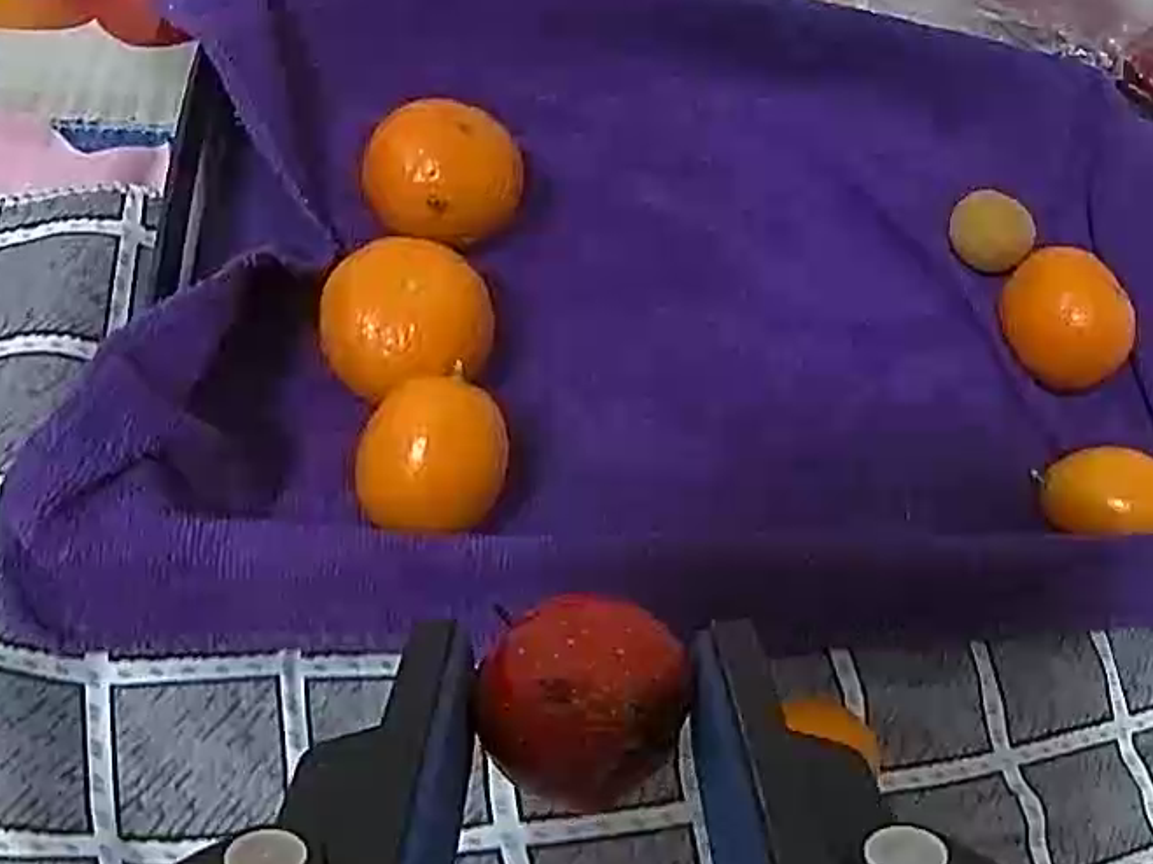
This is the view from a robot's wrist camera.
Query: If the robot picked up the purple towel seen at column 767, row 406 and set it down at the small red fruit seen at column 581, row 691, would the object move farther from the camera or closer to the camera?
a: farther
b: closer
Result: b
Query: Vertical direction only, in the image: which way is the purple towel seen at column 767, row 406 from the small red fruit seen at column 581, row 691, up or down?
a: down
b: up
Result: b
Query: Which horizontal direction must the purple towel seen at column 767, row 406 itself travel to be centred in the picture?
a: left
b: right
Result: a
